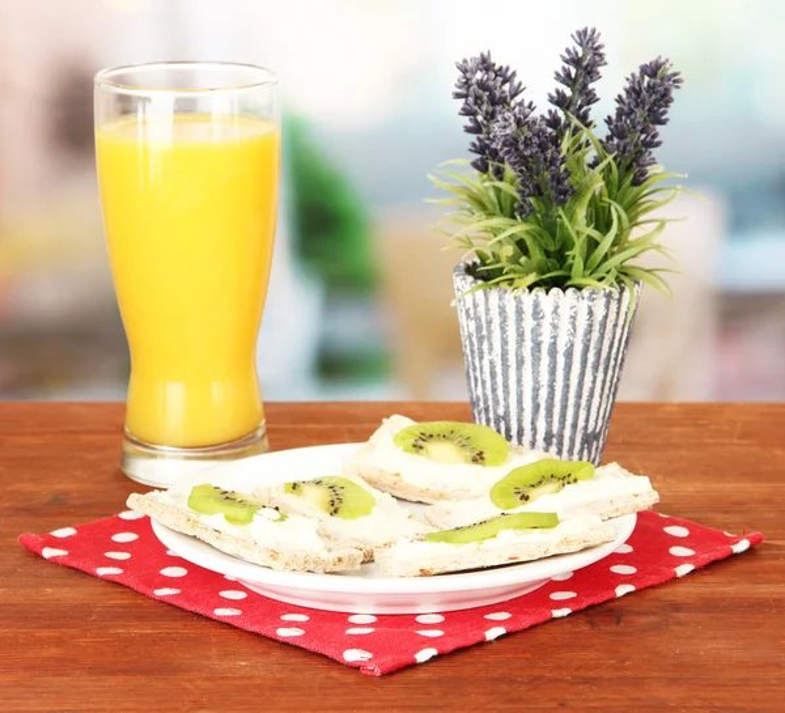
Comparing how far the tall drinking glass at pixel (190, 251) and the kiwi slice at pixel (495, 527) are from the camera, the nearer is the kiwi slice.
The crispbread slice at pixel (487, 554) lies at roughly 686 mm from the camera.
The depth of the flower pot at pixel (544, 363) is 830 mm.
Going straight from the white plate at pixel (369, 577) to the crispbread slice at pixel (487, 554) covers 46 mm.
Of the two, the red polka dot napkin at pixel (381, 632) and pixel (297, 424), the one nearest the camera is the red polka dot napkin at pixel (381, 632).
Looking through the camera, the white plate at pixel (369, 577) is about 701 mm away.
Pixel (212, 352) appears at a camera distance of 874 mm.
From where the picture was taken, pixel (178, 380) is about 873 mm away.
